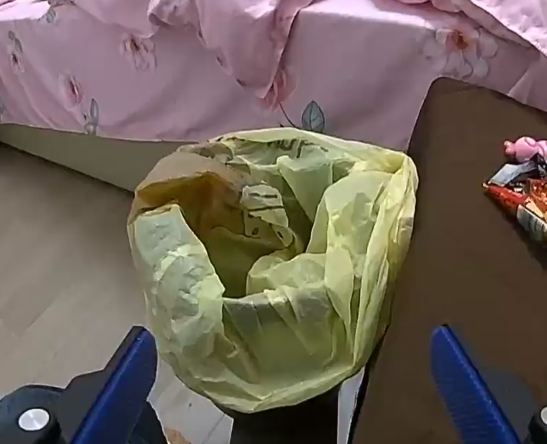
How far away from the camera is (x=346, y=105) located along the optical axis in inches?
25.77

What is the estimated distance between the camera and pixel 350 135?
683 mm

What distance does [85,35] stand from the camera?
0.85 meters

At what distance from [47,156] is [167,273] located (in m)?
1.23

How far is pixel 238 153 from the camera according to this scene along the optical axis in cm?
42.6

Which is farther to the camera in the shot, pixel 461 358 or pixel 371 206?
pixel 371 206

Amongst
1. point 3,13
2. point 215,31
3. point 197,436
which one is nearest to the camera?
point 215,31

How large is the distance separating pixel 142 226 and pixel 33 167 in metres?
1.28

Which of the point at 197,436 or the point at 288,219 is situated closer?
the point at 288,219

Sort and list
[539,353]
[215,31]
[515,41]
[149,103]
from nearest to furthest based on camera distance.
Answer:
[539,353]
[515,41]
[215,31]
[149,103]

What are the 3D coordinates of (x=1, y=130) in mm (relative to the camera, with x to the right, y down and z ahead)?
(-1039, -349, 1379)

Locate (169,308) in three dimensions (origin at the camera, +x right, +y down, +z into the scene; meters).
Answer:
(-0.073, 0.061, 0.292)

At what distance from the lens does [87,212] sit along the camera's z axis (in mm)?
1148

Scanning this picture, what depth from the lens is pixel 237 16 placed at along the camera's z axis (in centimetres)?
57.3

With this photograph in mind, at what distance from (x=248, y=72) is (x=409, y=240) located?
0.44 meters

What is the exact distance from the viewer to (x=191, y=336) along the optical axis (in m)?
0.28

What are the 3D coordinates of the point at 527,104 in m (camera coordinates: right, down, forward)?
(0.349, -0.163, 0.505)

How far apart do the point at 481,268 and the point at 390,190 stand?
92 mm

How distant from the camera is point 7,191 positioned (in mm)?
1262

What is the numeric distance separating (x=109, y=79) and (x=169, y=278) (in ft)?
2.51

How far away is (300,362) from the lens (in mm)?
291

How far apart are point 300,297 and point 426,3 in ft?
1.63

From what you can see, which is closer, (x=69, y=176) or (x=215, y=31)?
(x=215, y=31)
